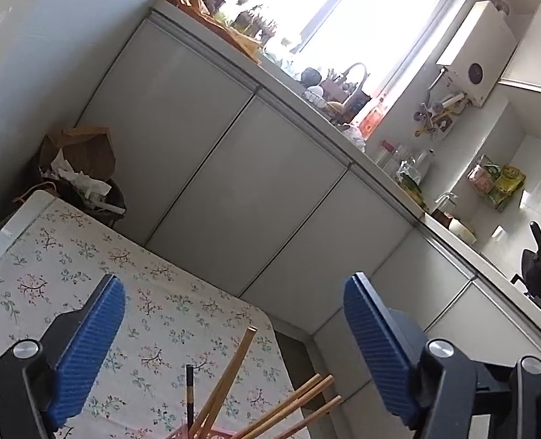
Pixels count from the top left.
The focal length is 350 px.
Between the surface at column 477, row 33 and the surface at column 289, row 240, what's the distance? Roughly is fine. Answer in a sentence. As the crow flies, the surface at column 477, row 33 to the surface at column 289, row 240 is 145 cm.
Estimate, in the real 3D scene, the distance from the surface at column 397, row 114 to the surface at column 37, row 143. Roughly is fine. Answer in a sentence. The segment joining the surface at column 397, row 114 and the surface at column 37, row 143 has a length of 161 cm.
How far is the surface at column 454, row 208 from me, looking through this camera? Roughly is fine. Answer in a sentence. The surface at column 454, row 208 is at a depth of 150 cm.
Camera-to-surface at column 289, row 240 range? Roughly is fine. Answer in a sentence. The surface at column 289, row 240 lies at roughly 120 cm from the camera.
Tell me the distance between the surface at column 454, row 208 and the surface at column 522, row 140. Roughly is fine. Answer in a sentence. distance from the surface at column 454, row 208 to the surface at column 522, row 140 is roughly 65 cm
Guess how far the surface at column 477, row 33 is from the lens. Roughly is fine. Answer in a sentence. From the viewpoint of this photo, the surface at column 477, row 33 is 138 cm away.
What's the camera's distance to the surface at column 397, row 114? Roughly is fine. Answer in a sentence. Judging by eye, the surface at column 397, row 114 is 166 cm from the camera.
